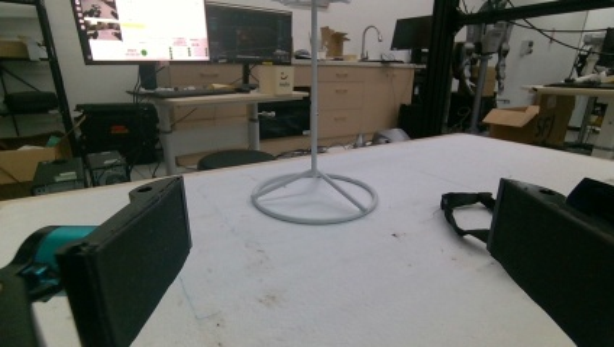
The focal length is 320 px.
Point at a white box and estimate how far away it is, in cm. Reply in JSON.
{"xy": [275, 75], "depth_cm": 160.1}
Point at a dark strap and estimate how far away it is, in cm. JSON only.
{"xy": [455, 200], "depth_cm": 31.7}
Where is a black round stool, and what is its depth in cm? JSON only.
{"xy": [226, 158], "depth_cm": 127.9}
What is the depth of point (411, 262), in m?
0.233
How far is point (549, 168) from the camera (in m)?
0.463
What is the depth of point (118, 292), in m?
0.061
